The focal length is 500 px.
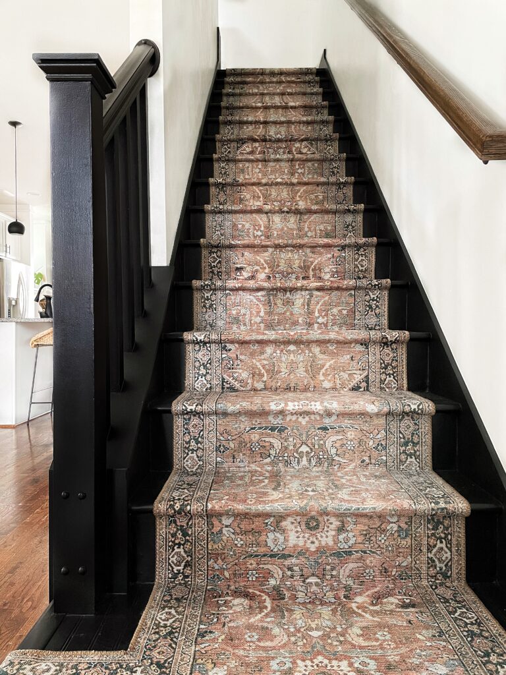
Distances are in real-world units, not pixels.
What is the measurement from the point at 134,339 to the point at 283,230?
3.40 feet

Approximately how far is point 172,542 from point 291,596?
28 cm

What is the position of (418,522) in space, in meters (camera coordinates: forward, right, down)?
(1.11, 0.37, 0.41)

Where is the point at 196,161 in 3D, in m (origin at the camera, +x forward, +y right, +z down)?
(2.56, -0.29, -0.91)

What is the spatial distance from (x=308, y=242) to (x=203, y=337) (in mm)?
691

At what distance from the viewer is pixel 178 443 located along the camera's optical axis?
133cm

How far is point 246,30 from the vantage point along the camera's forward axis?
496 centimetres

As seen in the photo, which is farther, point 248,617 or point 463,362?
point 463,362

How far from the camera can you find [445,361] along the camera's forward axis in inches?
56.1

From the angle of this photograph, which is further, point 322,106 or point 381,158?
point 322,106

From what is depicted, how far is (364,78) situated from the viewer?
2375 mm

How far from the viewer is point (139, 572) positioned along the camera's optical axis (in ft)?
3.62

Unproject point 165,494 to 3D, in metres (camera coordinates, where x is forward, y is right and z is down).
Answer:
(1.14, -0.20, 0.36)

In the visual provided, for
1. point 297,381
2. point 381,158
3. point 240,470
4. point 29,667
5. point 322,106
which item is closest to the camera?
point 29,667

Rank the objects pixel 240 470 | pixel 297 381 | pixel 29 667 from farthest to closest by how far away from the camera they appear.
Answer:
pixel 297 381, pixel 240 470, pixel 29 667

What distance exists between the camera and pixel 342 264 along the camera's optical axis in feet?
6.58

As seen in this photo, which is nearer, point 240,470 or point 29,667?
point 29,667

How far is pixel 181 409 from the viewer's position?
1.32m

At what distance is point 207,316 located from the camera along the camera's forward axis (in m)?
1.79

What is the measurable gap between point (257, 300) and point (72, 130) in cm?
91

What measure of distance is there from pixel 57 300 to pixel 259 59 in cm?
488

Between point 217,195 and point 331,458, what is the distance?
5.03 feet

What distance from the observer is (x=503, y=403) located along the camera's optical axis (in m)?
1.11
